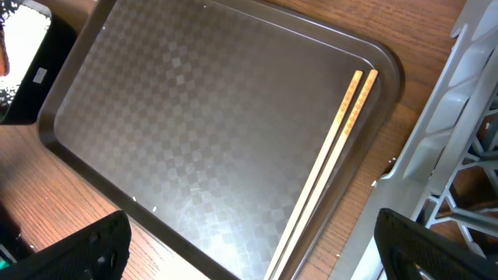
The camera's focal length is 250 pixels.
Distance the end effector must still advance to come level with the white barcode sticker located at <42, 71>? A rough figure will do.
12 inches
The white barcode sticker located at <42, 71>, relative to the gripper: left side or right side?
Left
